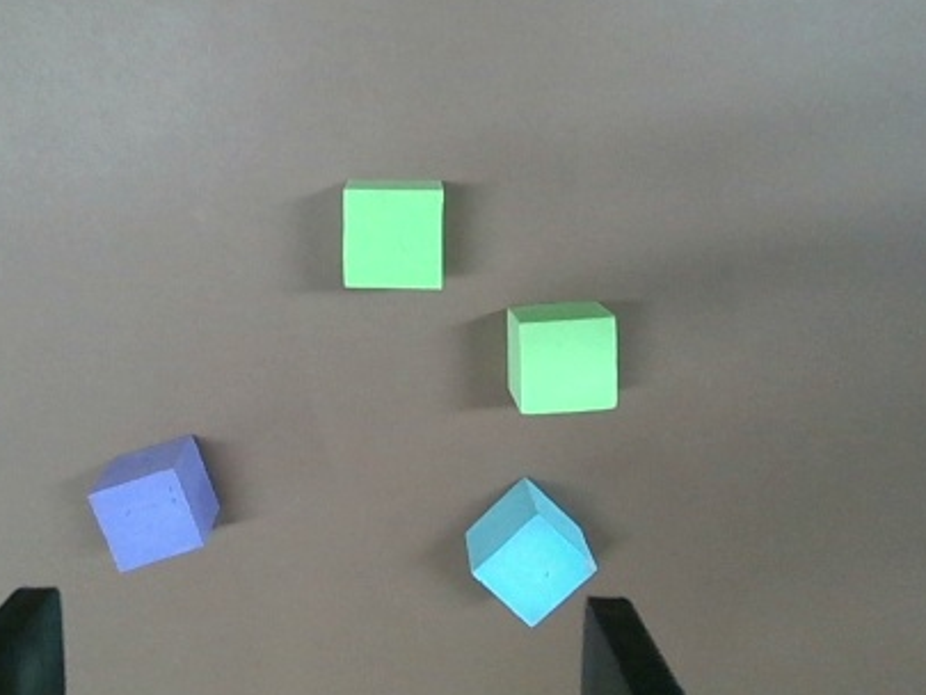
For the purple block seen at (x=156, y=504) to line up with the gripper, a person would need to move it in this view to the right.
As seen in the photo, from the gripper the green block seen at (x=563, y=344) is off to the right.
